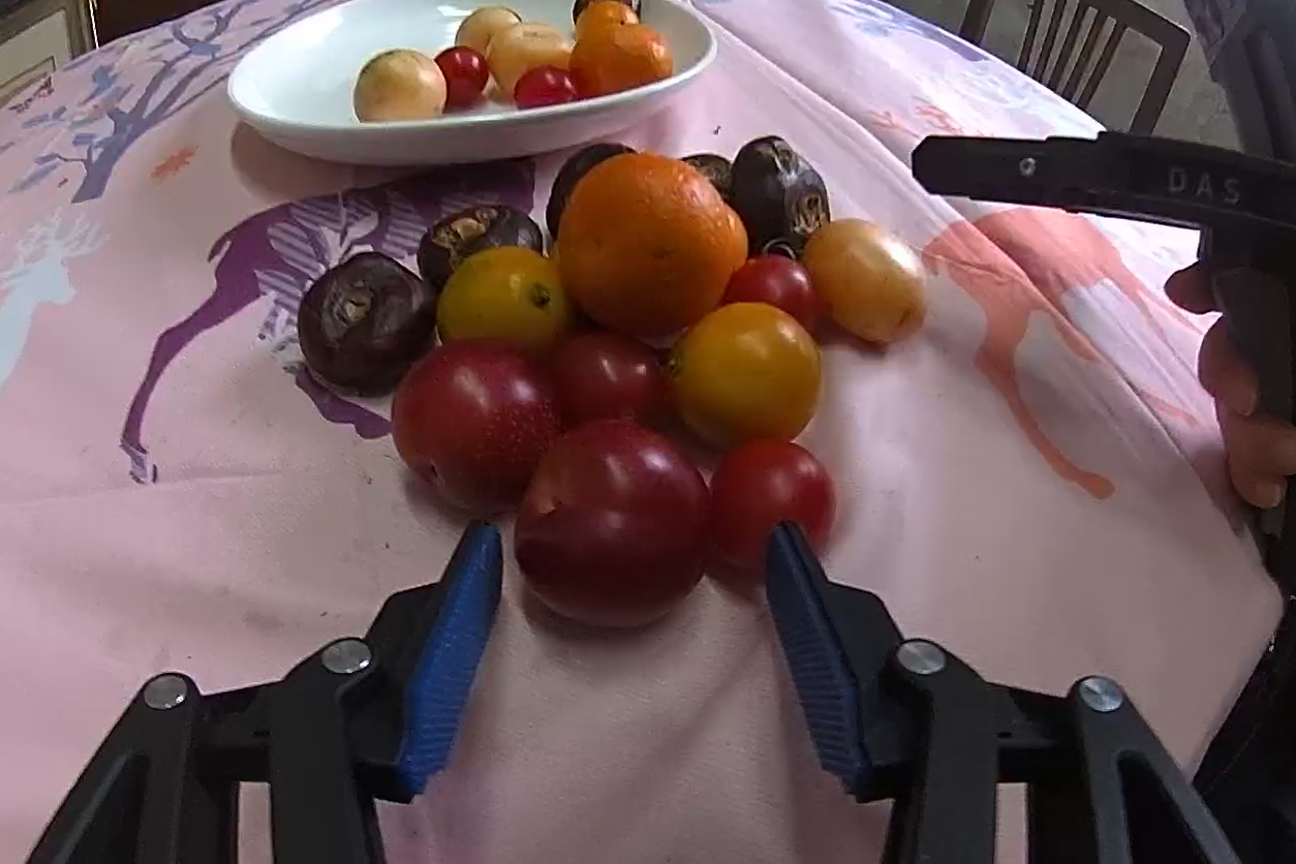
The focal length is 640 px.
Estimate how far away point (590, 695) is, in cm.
11.8
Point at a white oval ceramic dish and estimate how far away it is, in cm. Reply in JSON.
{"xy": [299, 96], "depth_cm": 28.1}
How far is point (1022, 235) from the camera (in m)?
0.241
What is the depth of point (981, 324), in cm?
19.7
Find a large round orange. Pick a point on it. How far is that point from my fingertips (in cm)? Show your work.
Where the fingertips would meet: at (630, 544), depth ≈ 13.1 cm
Large round orange: at (649, 242), depth ≈ 14.2 cm
Forward = object depth - fingertip depth = 14.2 - 13.1 = 1.1 cm
Right of the fingertips ≈ 0.4 cm
Down from the fingertips ≈ -6.6 cm
Straight-line distance = sqrt(forward^2 + right^2 + down^2) = sqrt(1.1^2 + 0.4^2 + (-6.6)^2) = 6.7 cm
